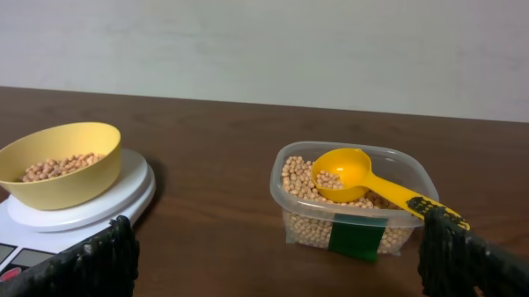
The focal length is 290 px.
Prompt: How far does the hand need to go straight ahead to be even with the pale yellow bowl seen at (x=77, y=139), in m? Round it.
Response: 0.24 m.

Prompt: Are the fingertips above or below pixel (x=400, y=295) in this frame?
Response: Above.

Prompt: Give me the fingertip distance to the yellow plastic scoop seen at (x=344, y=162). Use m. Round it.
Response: 0.24 m.

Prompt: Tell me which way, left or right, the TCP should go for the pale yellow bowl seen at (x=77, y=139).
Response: Left.

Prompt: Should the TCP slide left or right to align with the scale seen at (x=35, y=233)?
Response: Left.

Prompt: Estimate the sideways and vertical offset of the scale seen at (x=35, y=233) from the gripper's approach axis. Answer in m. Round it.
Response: 0.23 m left, 0.12 m down.

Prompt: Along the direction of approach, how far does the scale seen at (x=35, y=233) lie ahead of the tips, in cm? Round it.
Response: 14 cm.

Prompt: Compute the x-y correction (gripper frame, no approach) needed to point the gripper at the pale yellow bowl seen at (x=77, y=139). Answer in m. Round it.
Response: 0.24 m left, 0.07 m down.

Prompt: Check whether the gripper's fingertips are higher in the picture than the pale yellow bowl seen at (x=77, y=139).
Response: No.

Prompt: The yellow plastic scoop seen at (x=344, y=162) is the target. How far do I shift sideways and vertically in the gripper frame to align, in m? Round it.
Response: 0.08 m right, 0.08 m down.

